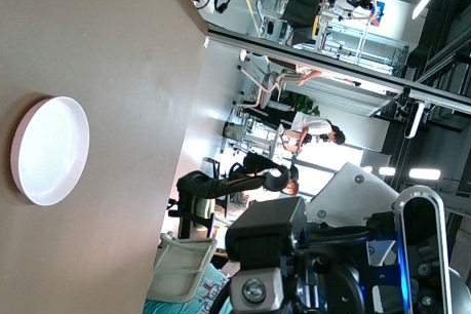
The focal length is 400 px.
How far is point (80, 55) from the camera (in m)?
0.674
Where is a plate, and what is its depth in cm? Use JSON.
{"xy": [51, 140], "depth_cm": 64.7}
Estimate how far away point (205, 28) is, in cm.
126.5
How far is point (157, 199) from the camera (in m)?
1.276
